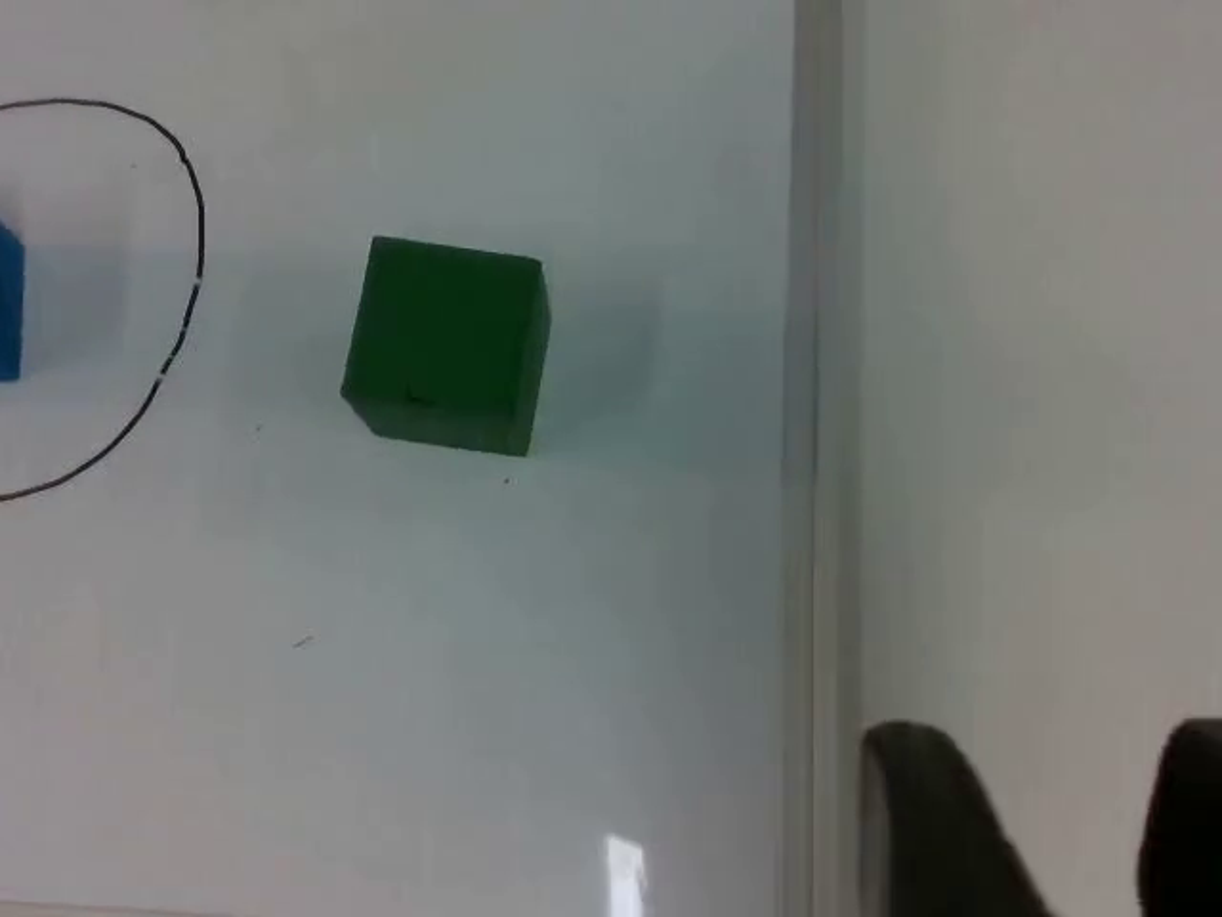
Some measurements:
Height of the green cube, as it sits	2.0 inches
